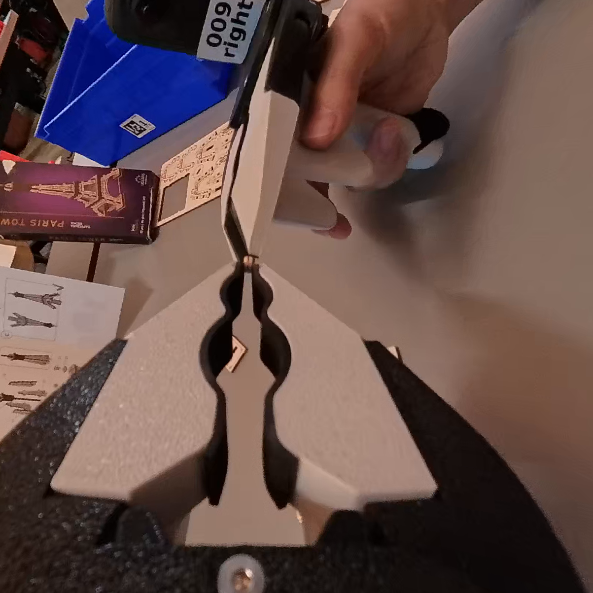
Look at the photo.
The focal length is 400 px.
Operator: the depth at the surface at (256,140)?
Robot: roughly 6.2 inches
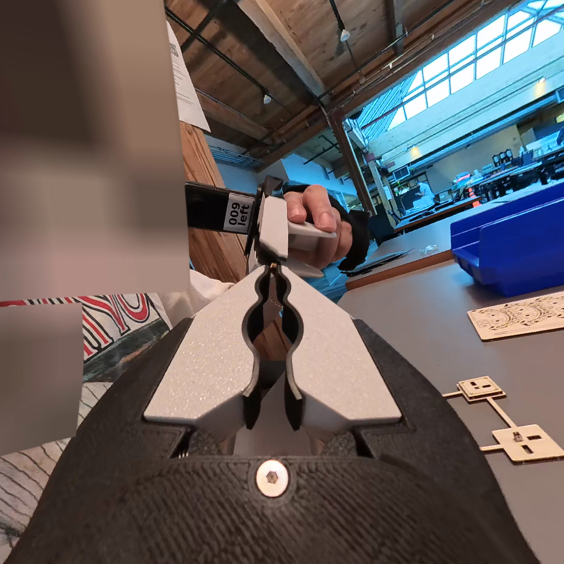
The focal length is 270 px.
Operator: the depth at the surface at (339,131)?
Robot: roughly 194.9 inches
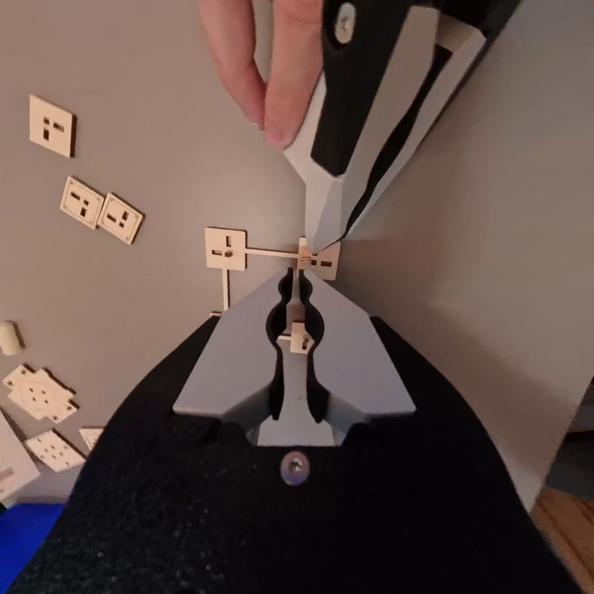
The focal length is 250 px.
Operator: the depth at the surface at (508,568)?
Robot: roughly 1.5 inches
